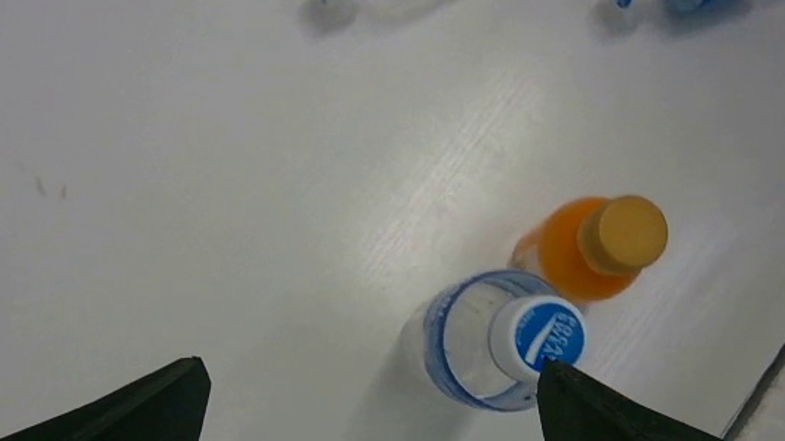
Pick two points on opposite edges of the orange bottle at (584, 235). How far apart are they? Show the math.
True size ≈ 5.9 cm
Endpoints: (558, 208), (630, 284)
Size in pixels = √((630 - 558)² + (284 - 208)²) = 105 px
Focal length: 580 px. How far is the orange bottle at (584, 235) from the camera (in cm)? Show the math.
Distance = focal length × true size / size in pixels = 580 × 5.9 / 105 = 32.6 cm
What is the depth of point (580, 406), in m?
0.12
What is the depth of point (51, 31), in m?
0.40
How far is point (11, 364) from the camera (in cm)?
38.4
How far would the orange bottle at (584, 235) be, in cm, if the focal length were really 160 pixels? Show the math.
Distance = focal length × true size / size in pixels = 160 × 5.9 / 105 = 9.0 cm
